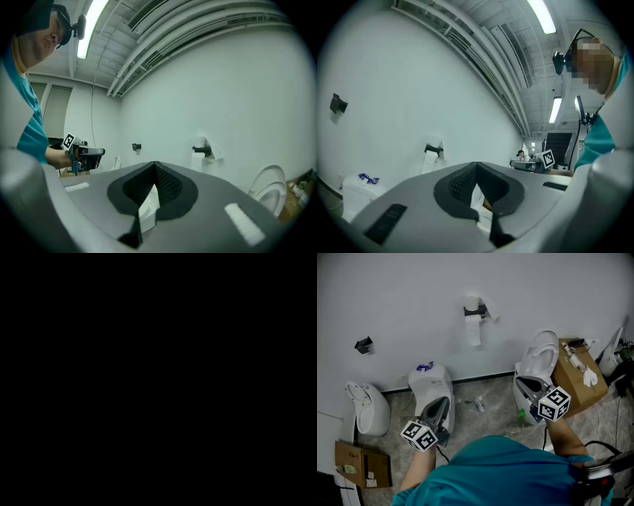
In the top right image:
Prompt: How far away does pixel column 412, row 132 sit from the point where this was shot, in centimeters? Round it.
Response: 60

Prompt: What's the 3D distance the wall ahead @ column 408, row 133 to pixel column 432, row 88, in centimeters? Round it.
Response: 55

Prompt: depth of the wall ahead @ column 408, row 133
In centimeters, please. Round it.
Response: 57

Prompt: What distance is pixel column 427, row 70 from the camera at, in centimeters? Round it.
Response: 68

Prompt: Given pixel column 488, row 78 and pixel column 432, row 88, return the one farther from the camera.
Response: pixel column 488, row 78

